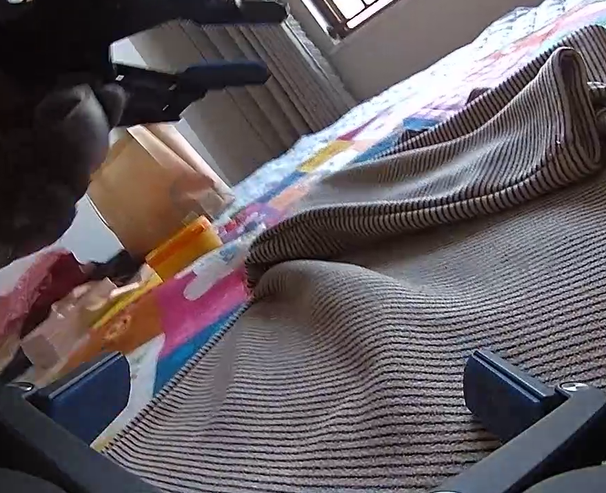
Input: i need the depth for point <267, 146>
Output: ~2619 millimetres.
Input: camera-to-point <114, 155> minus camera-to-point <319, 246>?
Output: ~902 millimetres.
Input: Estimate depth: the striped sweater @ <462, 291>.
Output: ~208 millimetres.
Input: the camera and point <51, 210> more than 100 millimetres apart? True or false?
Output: True.
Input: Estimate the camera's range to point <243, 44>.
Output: ~2373 millimetres.
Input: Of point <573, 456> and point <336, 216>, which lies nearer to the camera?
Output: Point <573, 456>.
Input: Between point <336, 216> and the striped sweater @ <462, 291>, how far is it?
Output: ~136 millimetres.
